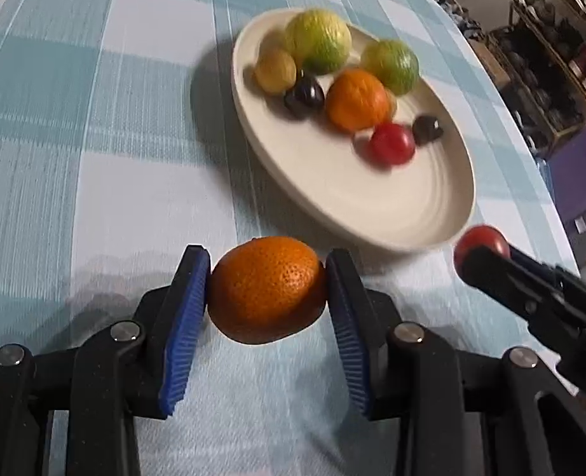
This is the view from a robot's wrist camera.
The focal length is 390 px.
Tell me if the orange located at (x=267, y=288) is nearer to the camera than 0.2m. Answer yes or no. Yes
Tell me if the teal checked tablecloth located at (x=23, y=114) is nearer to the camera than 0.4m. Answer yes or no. Yes
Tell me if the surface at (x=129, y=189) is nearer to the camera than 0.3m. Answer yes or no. Yes
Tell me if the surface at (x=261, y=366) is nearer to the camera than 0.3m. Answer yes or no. Yes
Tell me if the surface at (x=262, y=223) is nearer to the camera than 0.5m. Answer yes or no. Yes
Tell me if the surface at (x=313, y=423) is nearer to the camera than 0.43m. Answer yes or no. Yes
